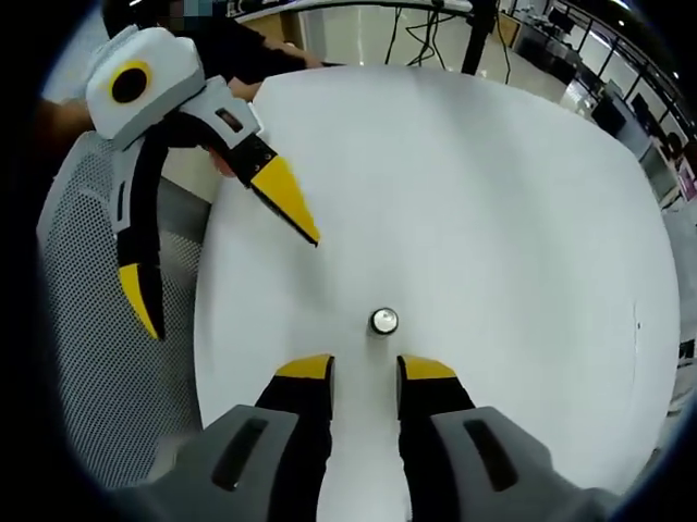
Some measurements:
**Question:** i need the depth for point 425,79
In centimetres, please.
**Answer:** 28.0 centimeters

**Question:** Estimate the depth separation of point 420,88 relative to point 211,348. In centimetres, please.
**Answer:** 11.0 centimeters

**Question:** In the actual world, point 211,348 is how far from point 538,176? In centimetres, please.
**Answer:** 40.0 centimeters

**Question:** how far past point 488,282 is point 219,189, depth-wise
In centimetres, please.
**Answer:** 4.6 centimeters

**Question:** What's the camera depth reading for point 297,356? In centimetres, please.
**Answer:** 15.7 centimeters

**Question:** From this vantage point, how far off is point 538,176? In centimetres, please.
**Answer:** 21.0 centimeters

